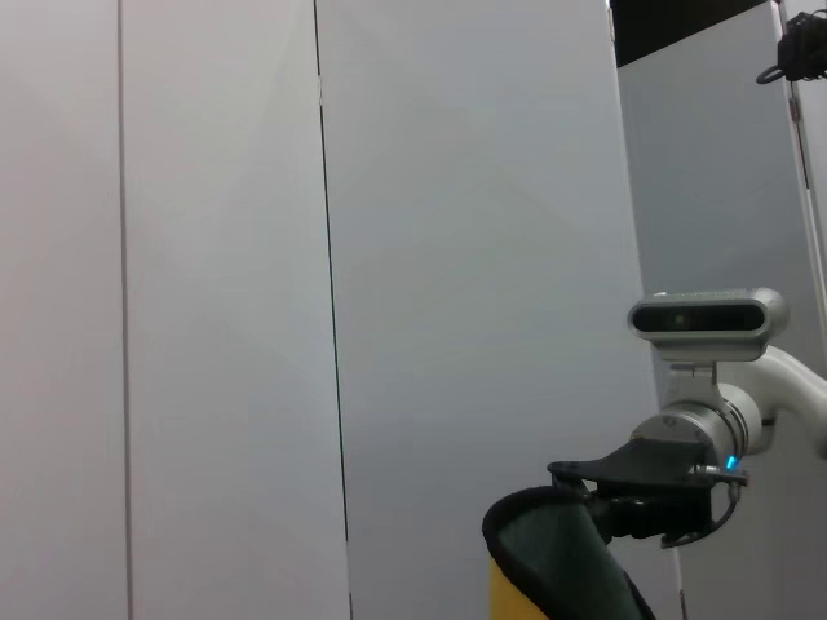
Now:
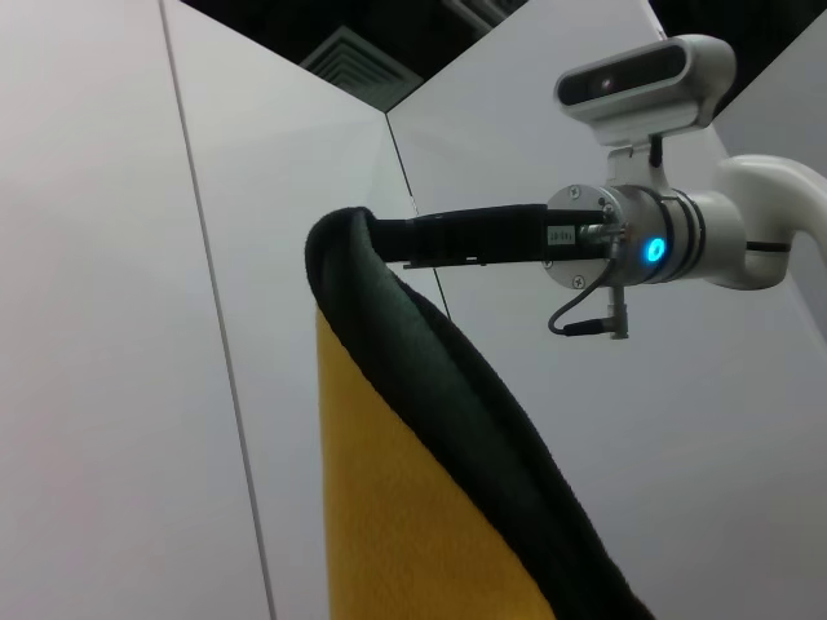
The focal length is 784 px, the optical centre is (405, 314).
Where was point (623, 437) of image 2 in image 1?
[461, 384]
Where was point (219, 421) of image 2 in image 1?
[106, 310]
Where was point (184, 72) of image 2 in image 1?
out of view
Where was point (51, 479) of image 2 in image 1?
out of view
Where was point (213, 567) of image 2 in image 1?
[83, 462]
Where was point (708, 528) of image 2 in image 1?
[510, 479]
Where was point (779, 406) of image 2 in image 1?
[598, 395]
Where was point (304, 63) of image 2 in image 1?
out of view
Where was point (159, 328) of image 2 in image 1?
[61, 199]
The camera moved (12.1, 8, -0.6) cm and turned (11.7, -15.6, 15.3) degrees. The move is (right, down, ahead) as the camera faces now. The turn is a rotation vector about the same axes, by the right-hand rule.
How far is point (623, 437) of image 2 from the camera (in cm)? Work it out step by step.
In image 1: (461, 384)
Lens distortion: small
Without the rotation = (461, 384) rotated by (-11.7, 15.6, -15.3) degrees = (732, 510)
Shift in x = 732 − 623 = 109 px
Pixels from centre = 732 − 405 = 327 px
Depth = (focal length × move right − pixels from centre × move ahead) / shift = (784 × 12.1 − 327 × (-0.6)) / 109 = (9486.4 − (-196.2)) / 109 = 9682.6 / 109 = 88.8 cm
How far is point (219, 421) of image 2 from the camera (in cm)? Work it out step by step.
In image 1: (106, 310)
Lens distortion: small
Without the rotation = (106, 310) rotated by (-11.7, 15.6, -15.3) degrees = (356, 516)
Shift in x = 356 − 219 = 137 px
Pixels from centre = 356 − 405 = -49 px
Depth = (focal length × move right − pixels from centre × move ahead) / shift = (784 × 12.1 − (-49) × (-0.6)) / 137 = (9486.4 − 29.4) / 137 = 9457 / 137 = 69.0 cm
